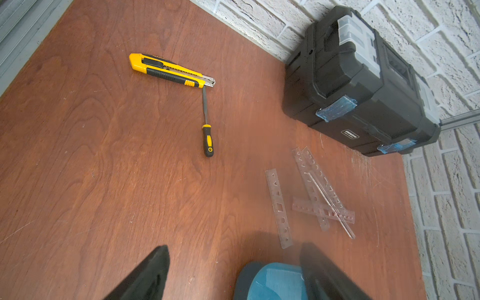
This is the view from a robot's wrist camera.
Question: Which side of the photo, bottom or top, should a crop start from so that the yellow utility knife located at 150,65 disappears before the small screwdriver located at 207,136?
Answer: top

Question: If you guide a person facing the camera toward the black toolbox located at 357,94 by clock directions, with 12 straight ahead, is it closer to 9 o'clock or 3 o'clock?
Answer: 9 o'clock

